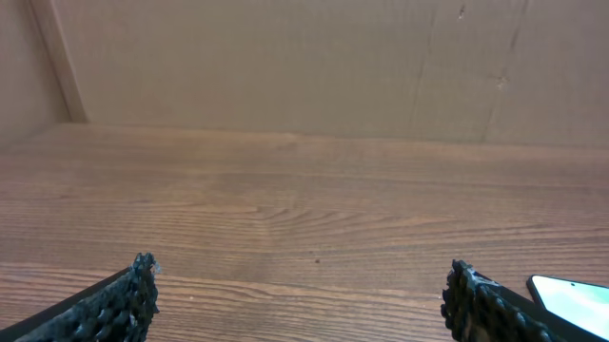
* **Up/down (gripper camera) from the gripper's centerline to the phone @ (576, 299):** Down
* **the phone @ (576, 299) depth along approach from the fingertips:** 134 mm
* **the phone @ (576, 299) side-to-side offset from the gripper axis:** 253 mm to the right
